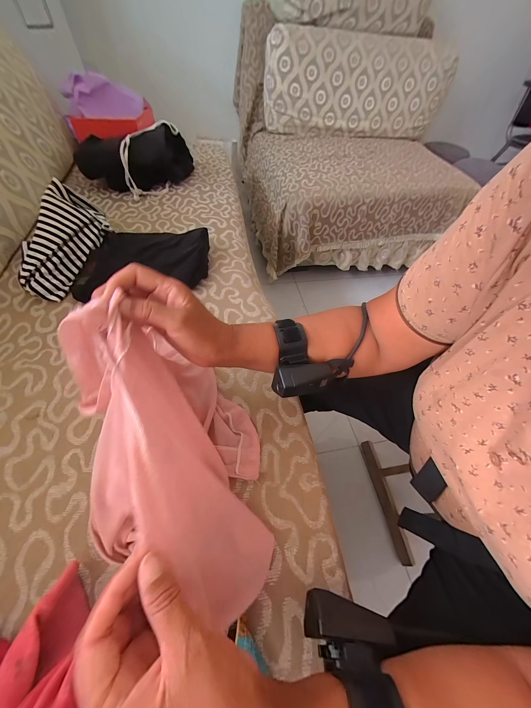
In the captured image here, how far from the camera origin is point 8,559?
0.838 feet

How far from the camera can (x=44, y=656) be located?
0.677 ft

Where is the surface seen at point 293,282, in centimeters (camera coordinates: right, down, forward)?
(13.9, -35.3, 118.4)

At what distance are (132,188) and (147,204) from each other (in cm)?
7.8

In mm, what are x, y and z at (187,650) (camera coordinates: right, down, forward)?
(-45, 172, 139)

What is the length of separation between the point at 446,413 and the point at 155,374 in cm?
30.9

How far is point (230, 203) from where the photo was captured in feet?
2.414

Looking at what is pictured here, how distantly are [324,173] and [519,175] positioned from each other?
0.894 meters

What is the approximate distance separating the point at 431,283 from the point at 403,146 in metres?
1.313

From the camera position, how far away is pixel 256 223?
3.909ft

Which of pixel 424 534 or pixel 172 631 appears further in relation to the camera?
pixel 424 534

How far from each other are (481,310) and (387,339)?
0.095 m

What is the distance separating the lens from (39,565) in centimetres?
25.6

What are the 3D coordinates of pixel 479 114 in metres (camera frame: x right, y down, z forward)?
(1.060, -1.188, 1.190)

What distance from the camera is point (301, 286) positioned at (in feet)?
3.887

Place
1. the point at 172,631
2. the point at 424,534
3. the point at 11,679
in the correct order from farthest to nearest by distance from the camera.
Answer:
1. the point at 424,534
2. the point at 11,679
3. the point at 172,631

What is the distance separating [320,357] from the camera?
1.001 ft

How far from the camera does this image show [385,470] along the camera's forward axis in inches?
27.57

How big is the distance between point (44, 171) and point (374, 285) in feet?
4.093

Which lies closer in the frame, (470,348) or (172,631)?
(172,631)

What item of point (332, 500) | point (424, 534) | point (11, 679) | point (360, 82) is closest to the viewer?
point (11, 679)

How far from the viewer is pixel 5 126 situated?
0.577 meters

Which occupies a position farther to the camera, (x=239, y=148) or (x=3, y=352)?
(x=239, y=148)
